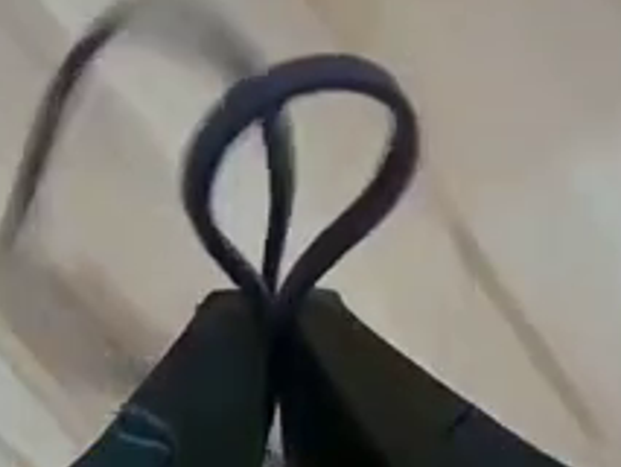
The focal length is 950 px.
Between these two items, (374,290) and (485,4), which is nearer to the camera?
(485,4)

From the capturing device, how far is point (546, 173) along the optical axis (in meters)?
0.198

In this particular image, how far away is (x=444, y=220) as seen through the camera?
0.205m

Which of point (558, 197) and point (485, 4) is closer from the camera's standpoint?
point (485, 4)

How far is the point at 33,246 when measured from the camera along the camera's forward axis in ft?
0.708

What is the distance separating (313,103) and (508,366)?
7.8cm

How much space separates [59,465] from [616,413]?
0.141 m

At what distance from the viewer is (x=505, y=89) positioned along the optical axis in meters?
0.189

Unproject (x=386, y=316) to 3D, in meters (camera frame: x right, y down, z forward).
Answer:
(0.016, 0.018, 0.220)

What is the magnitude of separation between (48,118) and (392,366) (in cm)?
13.4

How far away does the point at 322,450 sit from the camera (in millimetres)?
85

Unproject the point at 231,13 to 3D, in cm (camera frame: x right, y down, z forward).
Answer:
(-1.6, -4.3, 18.3)

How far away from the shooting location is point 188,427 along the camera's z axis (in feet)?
0.234

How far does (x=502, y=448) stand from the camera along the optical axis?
0.237ft

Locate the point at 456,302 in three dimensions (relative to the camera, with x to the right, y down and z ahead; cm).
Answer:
(3.1, 1.5, 21.6)

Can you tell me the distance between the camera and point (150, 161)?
0.662ft

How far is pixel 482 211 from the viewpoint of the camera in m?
0.203

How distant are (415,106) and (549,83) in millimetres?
26

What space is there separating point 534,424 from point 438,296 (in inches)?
1.70
